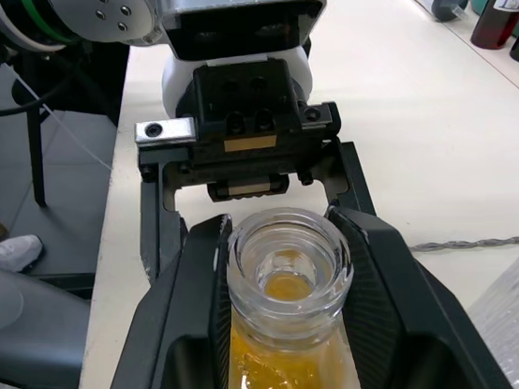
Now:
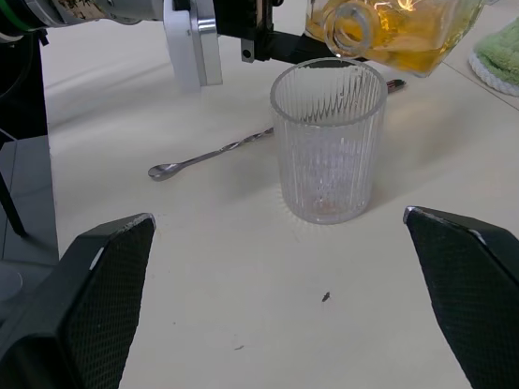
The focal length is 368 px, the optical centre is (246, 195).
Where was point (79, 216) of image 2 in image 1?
[127, 297]
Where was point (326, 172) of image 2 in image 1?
out of view
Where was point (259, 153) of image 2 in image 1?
hidden
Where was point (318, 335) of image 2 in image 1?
out of view
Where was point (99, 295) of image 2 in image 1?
on the gripper
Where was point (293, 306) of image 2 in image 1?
out of view
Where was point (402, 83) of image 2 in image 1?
out of view
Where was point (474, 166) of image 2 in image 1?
out of view
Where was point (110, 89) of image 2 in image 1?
hidden
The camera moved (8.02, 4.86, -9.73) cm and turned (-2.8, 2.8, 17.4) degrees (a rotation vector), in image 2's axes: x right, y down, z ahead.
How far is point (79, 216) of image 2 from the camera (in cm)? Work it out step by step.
In image 1: (127, 297)
Lens distortion: small
Without the rotation = (127, 297) rotated by (2.8, -2.8, -17.4) degrees = (143, 313)
Disparity in y = 313 - 216 = 97 px
Pixels from centre = 313 - 195 = 118 px
Depth = (focal length · move down - pixels from centre · move ahead) / disparity = (368 · 4.86 - 118 · (-9.73)) / 97 = (1788.48 - (-1148.14)) / 97 = 2936.62 / 97 = 30.3 cm
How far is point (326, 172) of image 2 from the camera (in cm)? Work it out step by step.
In image 1: out of view, so can't triangulate
Depth by eye ≈ 22.5 cm
